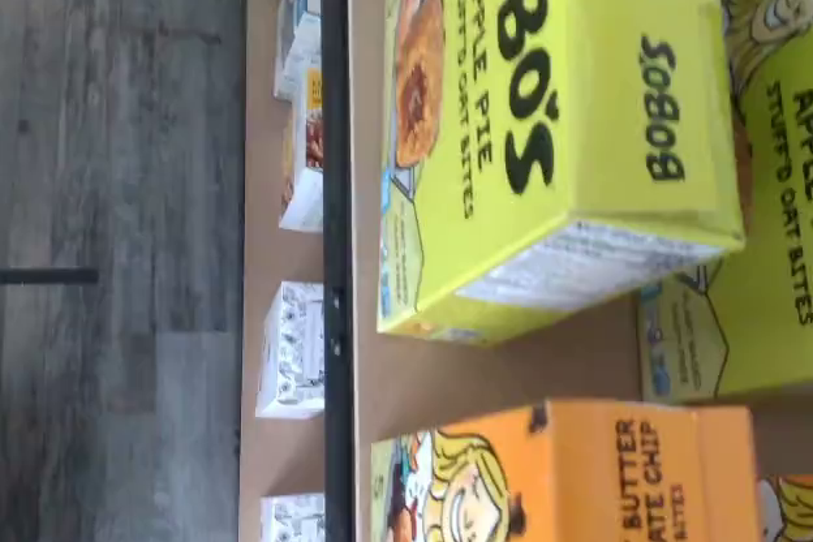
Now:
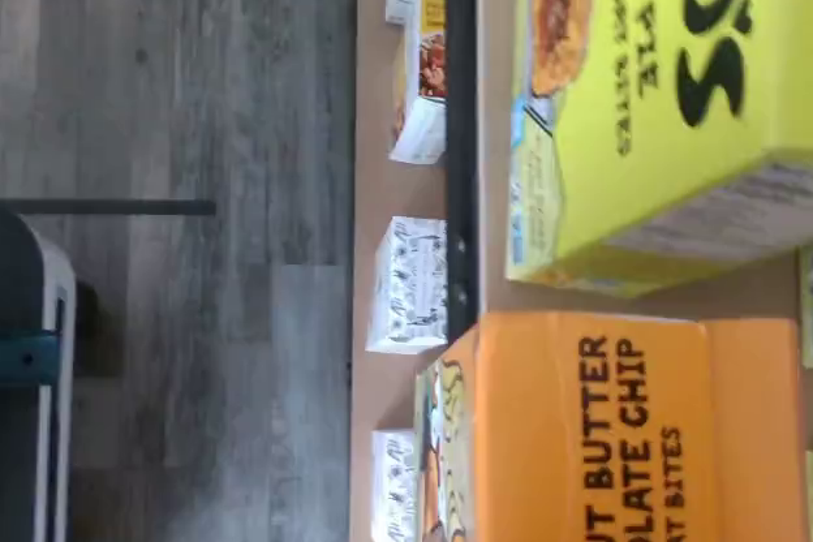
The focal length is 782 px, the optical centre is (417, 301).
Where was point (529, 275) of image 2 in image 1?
[396, 327]
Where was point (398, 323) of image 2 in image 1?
[286, 386]
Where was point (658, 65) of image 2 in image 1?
[492, 144]
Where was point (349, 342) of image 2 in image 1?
[238, 409]
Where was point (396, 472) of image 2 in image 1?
[284, 537]
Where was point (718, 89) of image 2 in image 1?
[535, 163]
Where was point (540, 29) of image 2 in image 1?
[402, 111]
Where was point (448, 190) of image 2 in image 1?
[327, 253]
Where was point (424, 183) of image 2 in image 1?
[312, 249]
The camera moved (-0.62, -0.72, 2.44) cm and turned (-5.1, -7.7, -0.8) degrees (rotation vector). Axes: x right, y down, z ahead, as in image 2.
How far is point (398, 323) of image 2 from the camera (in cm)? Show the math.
Match in image 1: (286, 386)
Lens distortion: small
With the camera's turn undone = (286, 386) rotated by (5.1, 7.7, 0.8) degrees = (392, 314)
Shift in y = 314 - 323 = -9 px, too small to triangulate
Depth ~ 75.0 cm
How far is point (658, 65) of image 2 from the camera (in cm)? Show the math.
Match in image 1: (492, 144)
Lens distortion: small
With the camera's turn undone = (492, 144) rotated by (5.1, 7.7, 0.8) degrees = (606, 67)
Shift in x = 606 - 658 = -52 px
Pixels from centre = 606 - 417 = 189 px
Depth = (focal length * move right - pixels from centre * move ahead) / shift = (782 * (-0.62) - 189 * 2.44) / (-52) = (-484.84 - 461.16) / (-52) = -946 / (-52) = 18.2 cm
